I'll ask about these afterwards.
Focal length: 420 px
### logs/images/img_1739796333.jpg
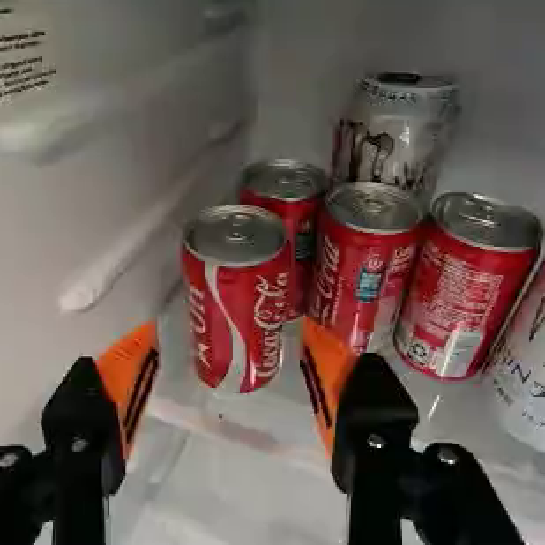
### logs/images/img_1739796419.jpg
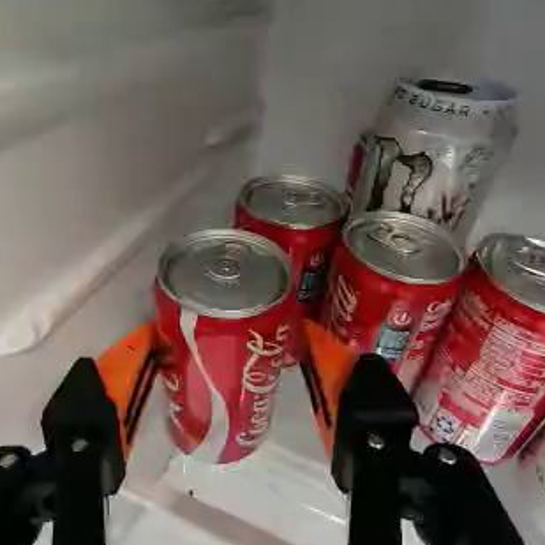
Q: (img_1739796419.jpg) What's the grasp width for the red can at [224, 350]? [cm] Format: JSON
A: {"answer_cm": 5.2}
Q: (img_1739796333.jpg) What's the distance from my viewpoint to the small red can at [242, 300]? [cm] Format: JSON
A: {"answer_cm": 20.8}
